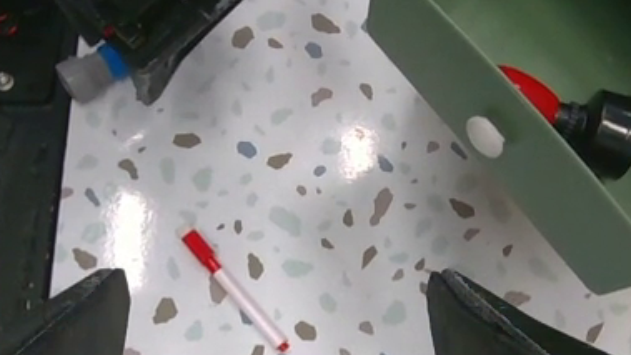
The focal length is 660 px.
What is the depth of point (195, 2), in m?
0.375
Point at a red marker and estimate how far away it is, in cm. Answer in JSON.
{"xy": [207, 255], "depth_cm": 45.3}
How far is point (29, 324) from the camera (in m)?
0.108
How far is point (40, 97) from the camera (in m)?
0.489
